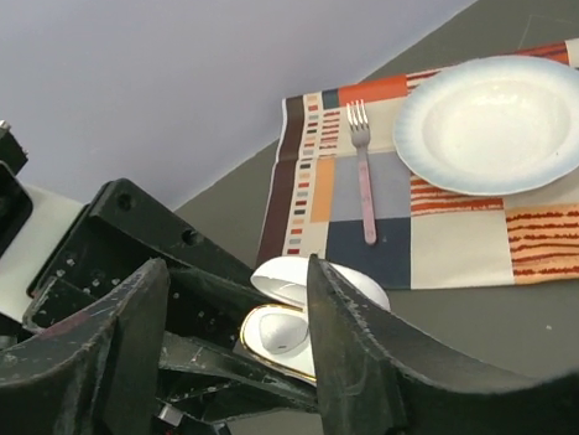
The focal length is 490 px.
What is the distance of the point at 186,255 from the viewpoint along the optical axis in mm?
205

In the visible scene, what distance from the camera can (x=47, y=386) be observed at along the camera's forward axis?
5.9 centimetres

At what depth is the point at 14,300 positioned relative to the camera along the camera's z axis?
19.5 cm

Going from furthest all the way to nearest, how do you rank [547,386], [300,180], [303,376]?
[300,180]
[303,376]
[547,386]

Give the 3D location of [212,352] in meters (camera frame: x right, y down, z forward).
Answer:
(-0.030, 0.052, 0.187)

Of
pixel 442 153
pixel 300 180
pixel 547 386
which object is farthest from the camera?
pixel 300 180

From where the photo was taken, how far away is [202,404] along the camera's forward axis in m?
0.223

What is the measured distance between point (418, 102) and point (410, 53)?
15.7 cm

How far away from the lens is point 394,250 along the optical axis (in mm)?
521

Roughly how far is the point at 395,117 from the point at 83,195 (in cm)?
43.0

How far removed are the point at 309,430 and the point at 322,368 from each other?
14.02 inches

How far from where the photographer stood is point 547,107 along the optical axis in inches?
21.24

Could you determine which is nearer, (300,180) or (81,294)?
(81,294)

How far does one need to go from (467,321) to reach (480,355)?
0.107ft

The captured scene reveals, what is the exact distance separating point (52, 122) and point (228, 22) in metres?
0.252

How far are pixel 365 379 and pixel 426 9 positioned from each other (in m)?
0.789

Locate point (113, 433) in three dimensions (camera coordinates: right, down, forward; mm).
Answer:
(-31, 38, 85)

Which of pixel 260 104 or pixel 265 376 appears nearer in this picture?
pixel 265 376

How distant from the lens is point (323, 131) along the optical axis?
2.175ft

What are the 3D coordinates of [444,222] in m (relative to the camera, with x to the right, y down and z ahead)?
(0.161, 0.005, 0.521)

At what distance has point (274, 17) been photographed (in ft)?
2.092

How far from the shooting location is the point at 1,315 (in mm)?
202

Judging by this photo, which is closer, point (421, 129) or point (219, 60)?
point (421, 129)
